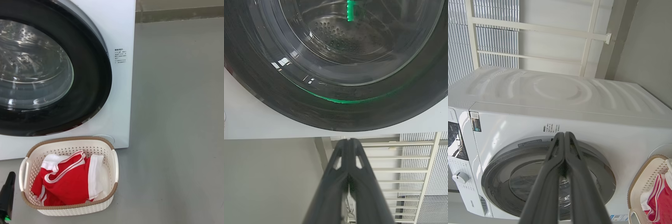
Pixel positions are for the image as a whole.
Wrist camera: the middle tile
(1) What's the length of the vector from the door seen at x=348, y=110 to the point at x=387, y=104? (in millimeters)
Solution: 88 millimeters
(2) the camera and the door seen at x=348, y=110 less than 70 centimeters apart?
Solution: yes
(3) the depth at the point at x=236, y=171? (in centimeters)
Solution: 75.0 centimeters
